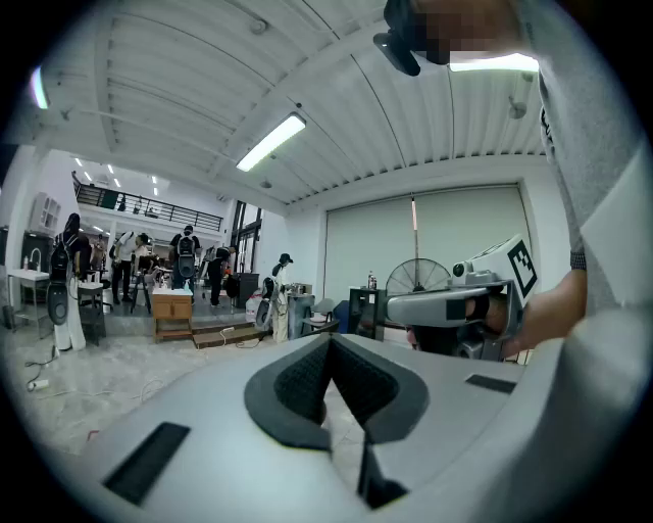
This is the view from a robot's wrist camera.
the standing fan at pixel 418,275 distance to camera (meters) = 1.56
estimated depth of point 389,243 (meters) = 2.40
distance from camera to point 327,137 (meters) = 1.63
